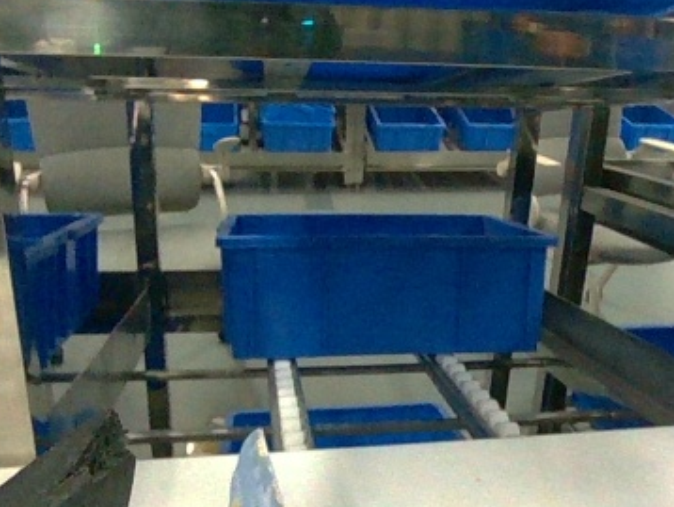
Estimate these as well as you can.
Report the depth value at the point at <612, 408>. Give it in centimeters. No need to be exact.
Approximately 106 centimeters

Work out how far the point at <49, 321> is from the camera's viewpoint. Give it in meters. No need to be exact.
Approximately 0.94 meters

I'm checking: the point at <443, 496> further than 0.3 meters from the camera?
Yes

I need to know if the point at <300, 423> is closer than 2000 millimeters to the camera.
Yes

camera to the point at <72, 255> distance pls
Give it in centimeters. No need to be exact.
Approximately 105 centimeters

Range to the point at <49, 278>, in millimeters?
Approximately 950 millimeters

